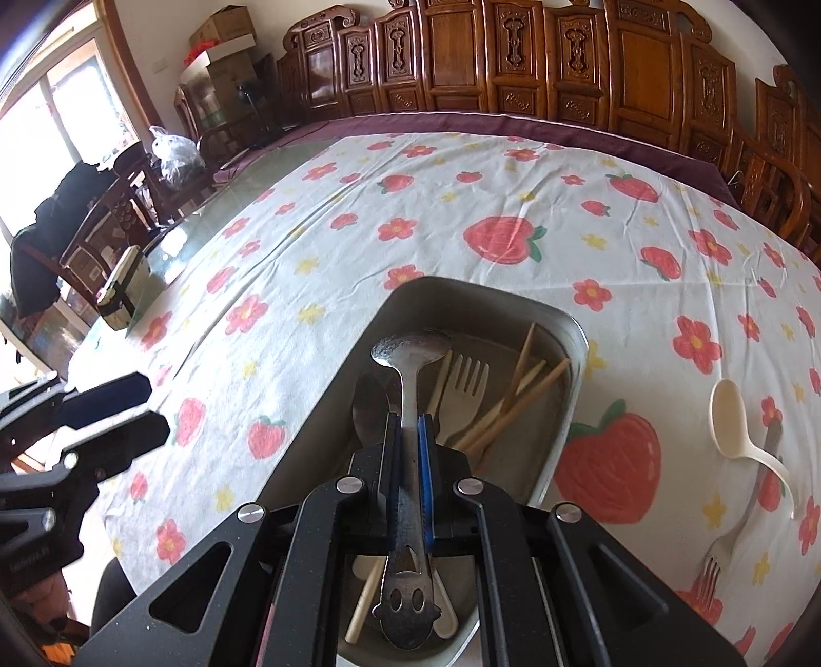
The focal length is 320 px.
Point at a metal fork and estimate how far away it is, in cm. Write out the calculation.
Pixel: (463, 394)
Opposite edges: (442, 396), (478, 408)
Size in pixels = √((478 − 442)² + (408 − 396)²) = 38 px
True size ≈ 2.4 cm
Distance from the camera = focal length × true size ÷ size in pixels = 320 × 2.4 ÷ 38 = 20.2 cm
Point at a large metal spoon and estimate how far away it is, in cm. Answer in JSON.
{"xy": [406, 612], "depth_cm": 6.9}
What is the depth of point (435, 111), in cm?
100.4
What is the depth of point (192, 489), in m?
0.197
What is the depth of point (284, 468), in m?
0.146
